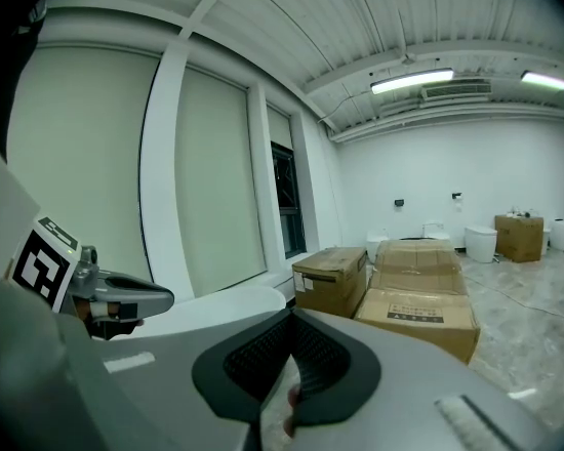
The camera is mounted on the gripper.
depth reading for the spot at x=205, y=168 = 1.15 m
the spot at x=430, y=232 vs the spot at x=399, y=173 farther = The spot at x=399, y=173
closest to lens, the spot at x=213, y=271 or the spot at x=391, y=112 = The spot at x=213, y=271
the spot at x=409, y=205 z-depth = 2.25 m
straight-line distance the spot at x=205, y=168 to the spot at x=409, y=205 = 3.06 m
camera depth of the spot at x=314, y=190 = 2.06 m
